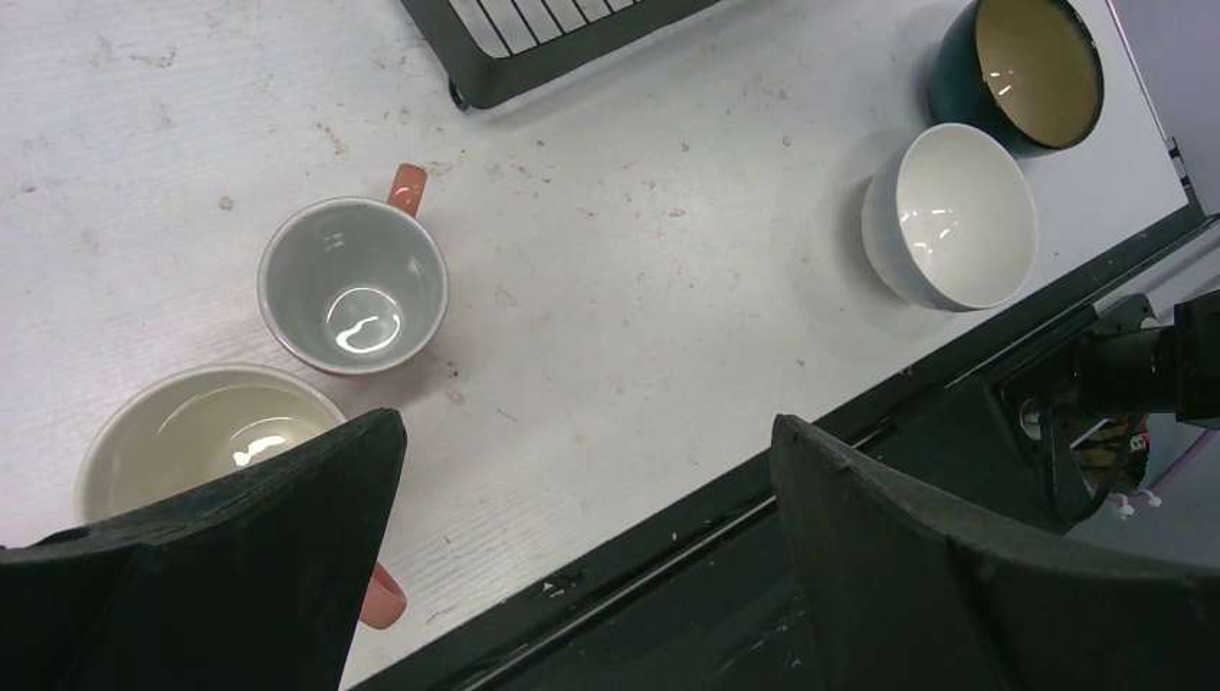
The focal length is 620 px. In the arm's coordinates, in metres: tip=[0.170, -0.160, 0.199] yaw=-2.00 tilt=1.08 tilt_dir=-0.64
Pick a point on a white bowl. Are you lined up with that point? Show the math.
White bowl: at (951, 216)
Going straight down, the gripper lands at: (471, 436)
Error right in the image ≈ 0.314 m
Error up in the image ≈ 0.153 m
Image right, in the arm's axes = (cos(yaw), sin(yaw)) = (cos(-2.00), sin(-2.00)) = (-0.416, -0.909)
Image up, in the arm's axes = (-sin(yaw), cos(yaw)) = (0.909, -0.416)
Move = error right × image right + error up × image up = 0.314 × (-0.416, -0.909) + 0.153 × (0.909, -0.416) = (0.008, -0.349) m
Goal = tip + move = (0.170, -0.160) + (0.008, -0.349) = (0.178, -0.509) m
Distance to move = √(0.008² + (-0.349)²) = 0.349 m
Lined up (within 0.02 m)? 0.349 ≥ 0.02, so no
